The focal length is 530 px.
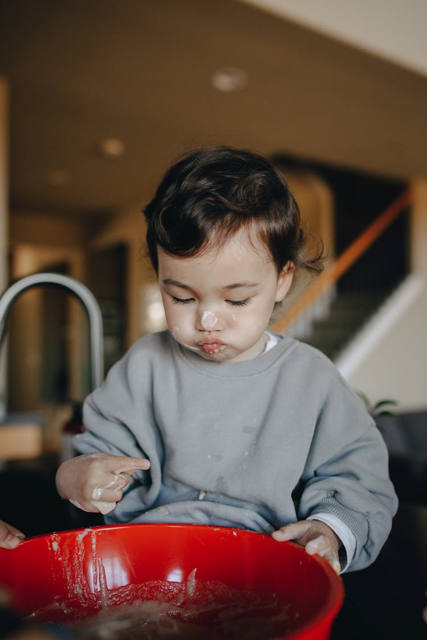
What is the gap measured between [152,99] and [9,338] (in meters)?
4.86

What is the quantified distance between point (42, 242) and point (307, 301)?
370cm

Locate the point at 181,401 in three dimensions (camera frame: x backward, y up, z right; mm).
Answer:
(-688, -106, -41)

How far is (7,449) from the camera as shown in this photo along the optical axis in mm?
2918

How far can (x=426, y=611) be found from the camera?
441 mm

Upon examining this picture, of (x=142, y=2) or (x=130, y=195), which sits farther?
(x=130, y=195)

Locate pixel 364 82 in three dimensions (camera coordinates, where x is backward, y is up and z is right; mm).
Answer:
(-3225, 1450, 923)

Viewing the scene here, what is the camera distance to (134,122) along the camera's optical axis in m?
3.91

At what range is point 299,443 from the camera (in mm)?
630

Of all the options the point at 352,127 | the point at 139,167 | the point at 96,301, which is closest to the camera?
the point at 96,301

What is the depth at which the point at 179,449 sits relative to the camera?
0.66 m

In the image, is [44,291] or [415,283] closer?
[415,283]

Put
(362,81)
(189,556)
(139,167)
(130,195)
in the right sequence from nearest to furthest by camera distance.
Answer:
1. (189,556)
2. (362,81)
3. (139,167)
4. (130,195)

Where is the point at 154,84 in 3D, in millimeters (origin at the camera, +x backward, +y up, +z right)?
(-3230, 1443, -361)

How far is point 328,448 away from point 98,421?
0.29 meters

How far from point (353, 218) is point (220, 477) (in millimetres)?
6998

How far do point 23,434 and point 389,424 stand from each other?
6.86 ft

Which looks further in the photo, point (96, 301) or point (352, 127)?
point (352, 127)

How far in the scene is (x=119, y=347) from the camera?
6.54 metres

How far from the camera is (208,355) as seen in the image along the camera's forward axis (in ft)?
2.17

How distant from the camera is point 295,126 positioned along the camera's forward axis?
401cm

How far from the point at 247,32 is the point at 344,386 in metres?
2.50

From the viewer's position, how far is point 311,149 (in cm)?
455
